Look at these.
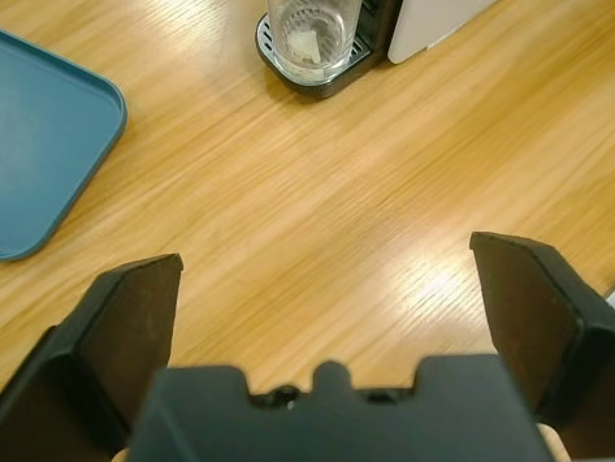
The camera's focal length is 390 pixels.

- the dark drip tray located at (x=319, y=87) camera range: 34.0 centimetres
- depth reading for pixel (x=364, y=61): 35.0 centimetres
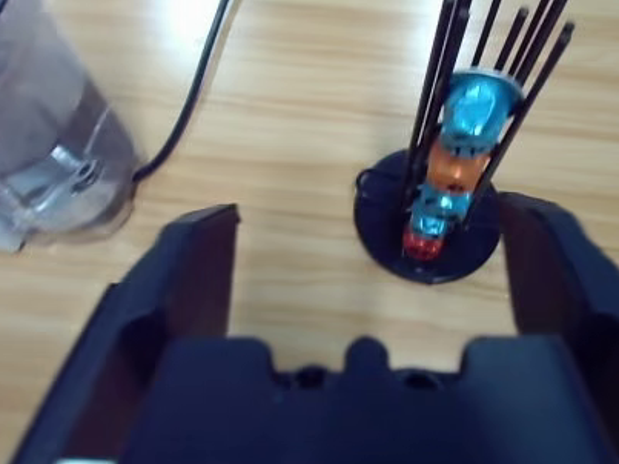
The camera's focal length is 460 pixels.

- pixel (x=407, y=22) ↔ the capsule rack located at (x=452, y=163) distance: 27.0 centimetres
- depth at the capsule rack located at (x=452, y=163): 19.7 centimetres
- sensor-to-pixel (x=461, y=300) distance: 31.1 centimetres
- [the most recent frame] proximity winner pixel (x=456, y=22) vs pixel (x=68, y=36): pixel (x=456, y=22)
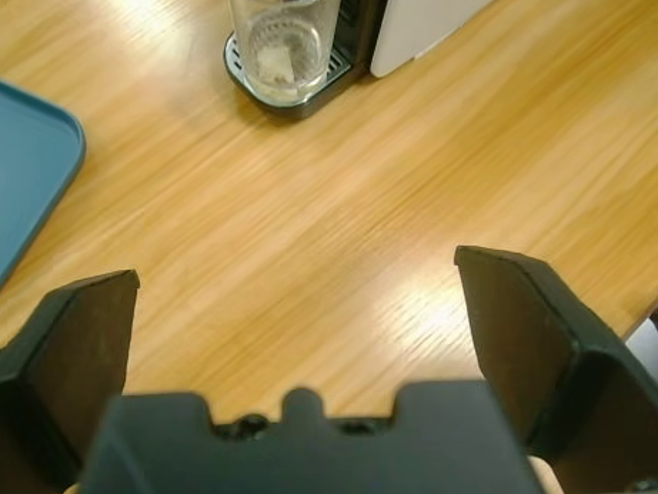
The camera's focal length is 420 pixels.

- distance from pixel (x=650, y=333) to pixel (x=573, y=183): 12.7 centimetres
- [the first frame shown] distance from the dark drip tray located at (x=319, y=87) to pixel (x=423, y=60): 11.3 centimetres
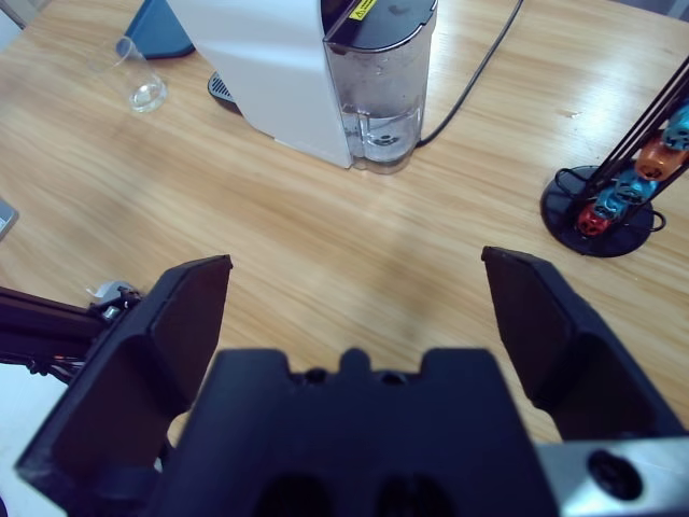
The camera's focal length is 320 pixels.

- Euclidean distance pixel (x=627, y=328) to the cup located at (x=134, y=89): 71.1 centimetres
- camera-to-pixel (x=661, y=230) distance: 33.5 centimetres
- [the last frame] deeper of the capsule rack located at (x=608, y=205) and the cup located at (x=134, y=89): the cup
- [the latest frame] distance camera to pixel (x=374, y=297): 35.9 centimetres
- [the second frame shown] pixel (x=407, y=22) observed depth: 41.1 centimetres
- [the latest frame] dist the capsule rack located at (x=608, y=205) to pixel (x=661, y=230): 11.5 centimetres
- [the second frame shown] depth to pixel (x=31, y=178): 26.7 centimetres
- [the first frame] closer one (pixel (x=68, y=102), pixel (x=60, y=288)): pixel (x=60, y=288)
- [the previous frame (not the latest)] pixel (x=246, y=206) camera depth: 32.5 centimetres
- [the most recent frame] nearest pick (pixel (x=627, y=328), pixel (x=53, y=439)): pixel (x=53, y=439)
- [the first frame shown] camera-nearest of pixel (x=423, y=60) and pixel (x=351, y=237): pixel (x=351, y=237)
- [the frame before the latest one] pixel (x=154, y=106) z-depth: 34.5 centimetres
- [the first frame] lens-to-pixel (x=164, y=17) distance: 38.1 centimetres
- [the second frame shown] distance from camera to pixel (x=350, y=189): 34.9 centimetres
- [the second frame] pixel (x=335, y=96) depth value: 38.3 centimetres
